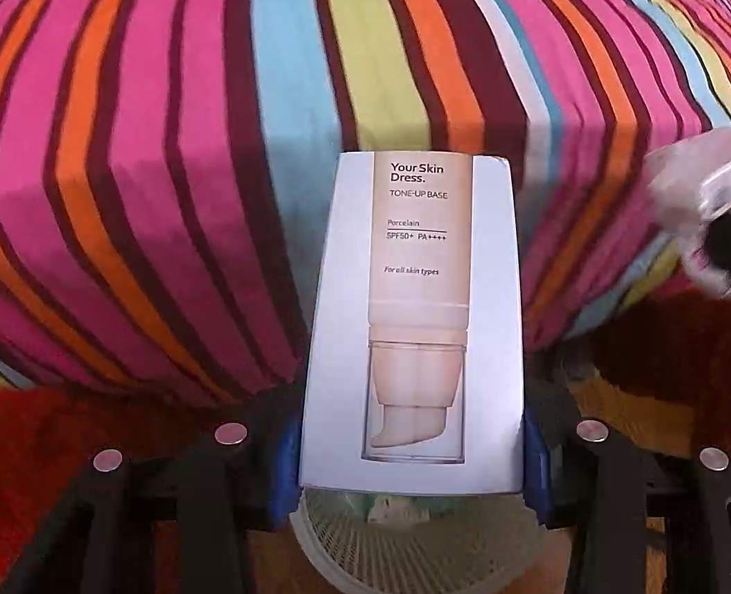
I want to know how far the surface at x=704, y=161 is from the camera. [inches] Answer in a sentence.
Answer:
The surface at x=704, y=161 is at a depth of 3.3 inches.
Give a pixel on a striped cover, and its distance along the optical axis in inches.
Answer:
x=202, y=113, 6.1 inches
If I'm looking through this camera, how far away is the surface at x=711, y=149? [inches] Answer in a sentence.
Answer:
The depth of the surface at x=711, y=149 is 3.4 inches.
